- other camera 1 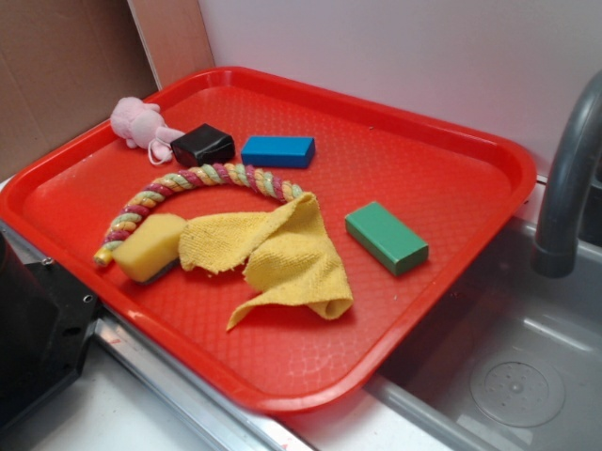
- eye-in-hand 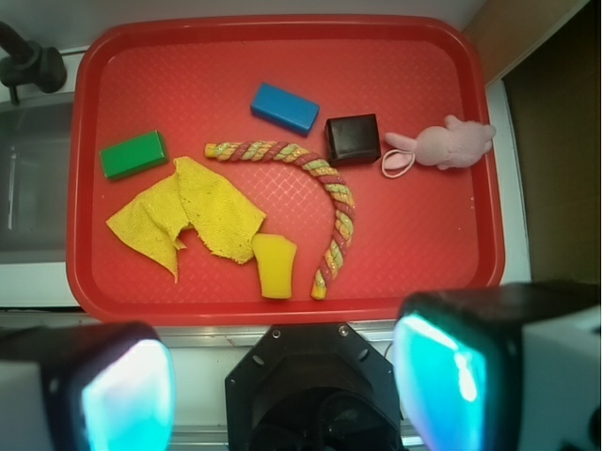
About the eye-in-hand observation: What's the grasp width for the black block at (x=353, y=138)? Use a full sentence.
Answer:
To grasp the black block at (x=353, y=138), the gripper must open about 4.9cm.
